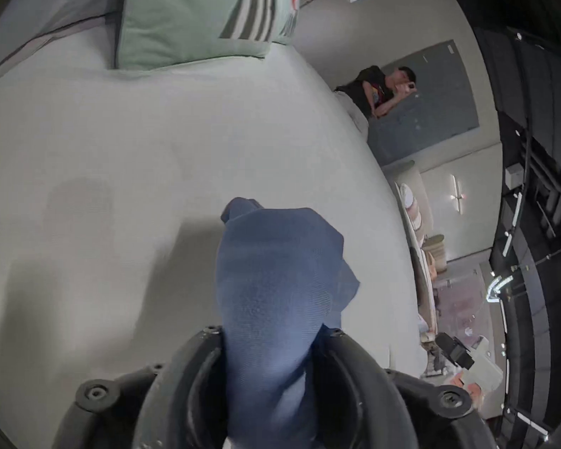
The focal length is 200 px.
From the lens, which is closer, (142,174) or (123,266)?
(123,266)

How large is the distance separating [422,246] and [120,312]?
529.9 centimetres

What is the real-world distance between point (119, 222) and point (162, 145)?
0.070 meters

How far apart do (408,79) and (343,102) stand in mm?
677

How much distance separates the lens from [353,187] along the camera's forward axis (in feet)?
1.598

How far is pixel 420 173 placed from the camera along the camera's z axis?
2909mm

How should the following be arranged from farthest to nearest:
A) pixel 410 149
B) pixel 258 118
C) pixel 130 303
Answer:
1. pixel 410 149
2. pixel 258 118
3. pixel 130 303

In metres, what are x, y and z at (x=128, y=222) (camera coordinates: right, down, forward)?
(-0.091, -0.002, 0.098)

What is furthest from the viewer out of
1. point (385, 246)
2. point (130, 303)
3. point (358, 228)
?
point (385, 246)

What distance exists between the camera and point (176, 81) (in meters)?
0.159

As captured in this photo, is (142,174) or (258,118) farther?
(258,118)

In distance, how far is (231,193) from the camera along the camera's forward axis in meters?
0.172

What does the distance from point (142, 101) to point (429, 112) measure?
337.2cm

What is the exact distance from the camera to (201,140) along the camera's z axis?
0.537 ft

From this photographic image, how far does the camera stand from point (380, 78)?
1.314 m

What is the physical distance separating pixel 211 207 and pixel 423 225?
4.227 metres

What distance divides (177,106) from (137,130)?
5.4cm

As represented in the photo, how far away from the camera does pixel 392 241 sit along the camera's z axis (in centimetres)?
72.0

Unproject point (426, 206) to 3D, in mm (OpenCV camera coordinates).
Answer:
(2754, -378, 3175)

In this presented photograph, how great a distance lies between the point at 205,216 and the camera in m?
0.144

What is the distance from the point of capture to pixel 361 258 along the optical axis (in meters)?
0.369

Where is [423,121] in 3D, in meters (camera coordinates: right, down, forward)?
(2.079, -1.546, 2.237)

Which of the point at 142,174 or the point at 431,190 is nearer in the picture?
the point at 142,174
